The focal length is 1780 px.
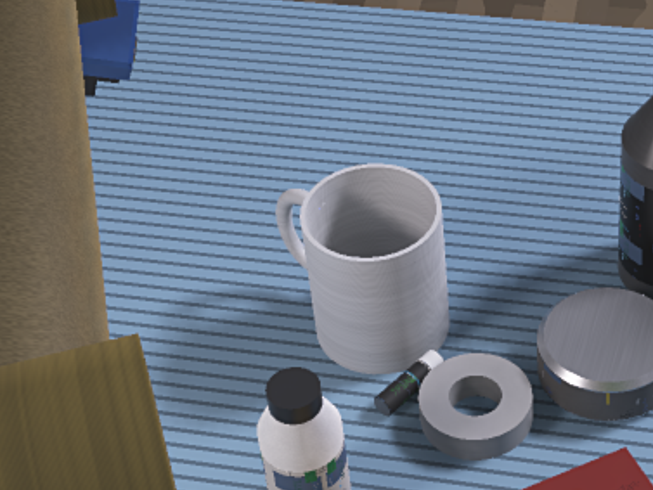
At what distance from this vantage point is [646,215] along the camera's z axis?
107.5 centimetres

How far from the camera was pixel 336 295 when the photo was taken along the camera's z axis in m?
1.06

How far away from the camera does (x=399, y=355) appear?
1093 mm

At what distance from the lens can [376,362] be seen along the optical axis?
1.10 meters

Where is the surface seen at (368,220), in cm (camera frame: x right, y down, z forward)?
(2.6, -1.5, 112.4)

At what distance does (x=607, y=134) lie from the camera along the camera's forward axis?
1243mm

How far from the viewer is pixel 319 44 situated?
1348 mm

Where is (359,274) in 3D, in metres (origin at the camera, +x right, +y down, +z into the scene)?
(0.019, 0.017, 1.043)

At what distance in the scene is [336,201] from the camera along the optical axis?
1104 millimetres

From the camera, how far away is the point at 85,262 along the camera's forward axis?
1.532ft

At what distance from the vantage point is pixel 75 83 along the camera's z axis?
56.9cm

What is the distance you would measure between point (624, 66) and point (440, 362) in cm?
32.4

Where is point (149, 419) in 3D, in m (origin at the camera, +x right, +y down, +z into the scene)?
(-0.036, 0.036, 0.369)
